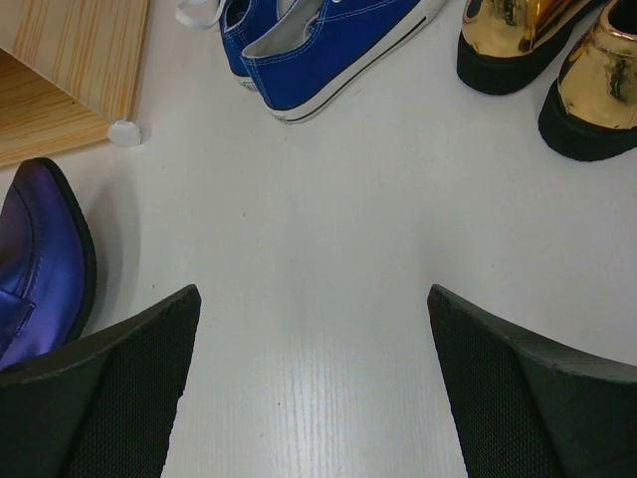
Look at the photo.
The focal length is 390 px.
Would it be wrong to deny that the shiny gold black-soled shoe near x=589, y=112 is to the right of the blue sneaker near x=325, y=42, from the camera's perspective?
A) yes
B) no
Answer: A
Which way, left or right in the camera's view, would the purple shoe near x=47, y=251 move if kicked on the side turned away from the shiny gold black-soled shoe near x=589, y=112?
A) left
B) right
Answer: B
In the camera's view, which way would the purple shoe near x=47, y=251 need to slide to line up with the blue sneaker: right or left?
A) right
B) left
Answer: A
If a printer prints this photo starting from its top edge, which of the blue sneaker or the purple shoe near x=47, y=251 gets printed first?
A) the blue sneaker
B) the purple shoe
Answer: A
